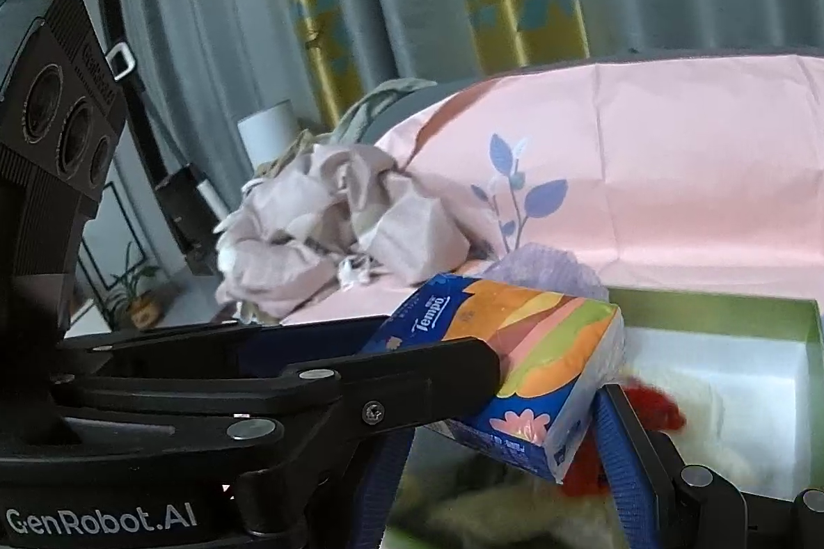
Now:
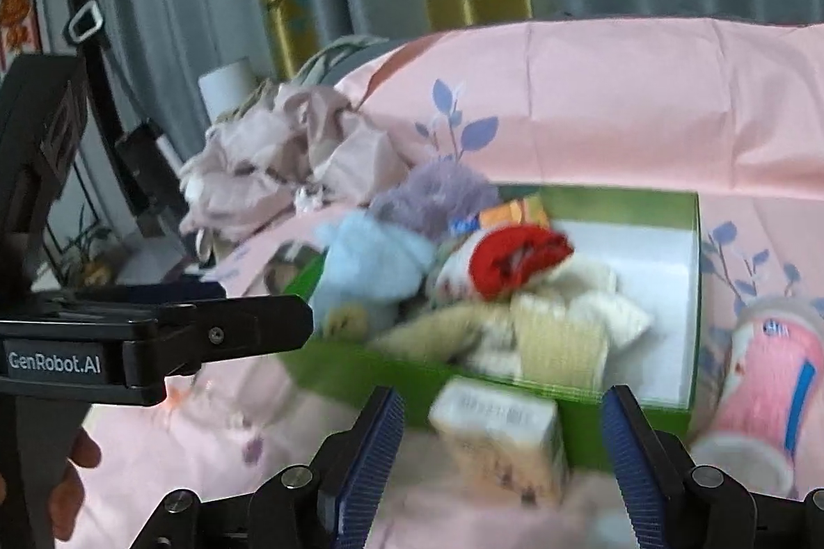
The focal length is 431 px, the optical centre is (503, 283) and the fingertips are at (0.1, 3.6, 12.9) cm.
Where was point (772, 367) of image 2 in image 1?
out of view
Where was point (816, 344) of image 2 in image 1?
out of view
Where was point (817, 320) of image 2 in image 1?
out of view
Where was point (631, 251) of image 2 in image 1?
[733, 363]
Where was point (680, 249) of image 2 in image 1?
[788, 363]
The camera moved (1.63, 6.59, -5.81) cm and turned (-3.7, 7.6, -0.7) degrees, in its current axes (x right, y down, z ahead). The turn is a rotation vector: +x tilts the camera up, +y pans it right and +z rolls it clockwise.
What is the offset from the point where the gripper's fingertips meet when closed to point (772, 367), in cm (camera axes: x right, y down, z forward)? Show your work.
In image 1: out of view, so can't triangulate
Depth by eye: about 18.3 cm
Right of the camera: about 13.5 cm
Down from the camera: about 4.2 cm
From the fingertips = (right, down, depth) - fingertips = (13.5, 4.2, 18.3) - (0.1, 3.6, 12.9) = (13.4, 0.6, 5.4) cm
Between the fingers? no
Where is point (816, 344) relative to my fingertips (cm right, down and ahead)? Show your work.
In image 1: out of view, so can't triangulate
Depth by eye: about 18.8 cm
Right of the camera: about 17.1 cm
Down from the camera: about 3.3 cm
From the fingertips = (right, down, depth) - fingertips = (17.1, 3.3, 18.8) - (0.1, 3.6, 12.9) = (17.0, -0.3, 5.9) cm
Between the fingers? no
